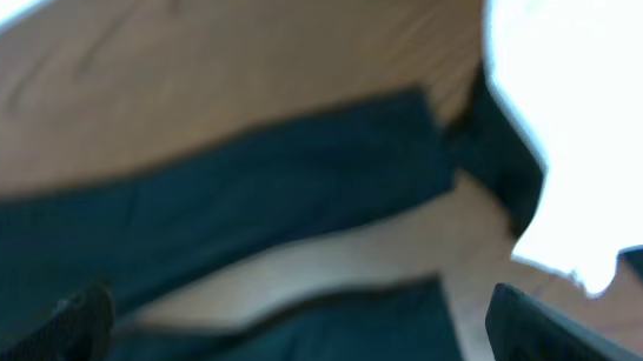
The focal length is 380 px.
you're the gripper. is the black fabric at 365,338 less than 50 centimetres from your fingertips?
yes
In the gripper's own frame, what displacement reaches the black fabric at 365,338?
right 6.4 centimetres, then down 24.1 centimetres, then forward 20.9 centimetres
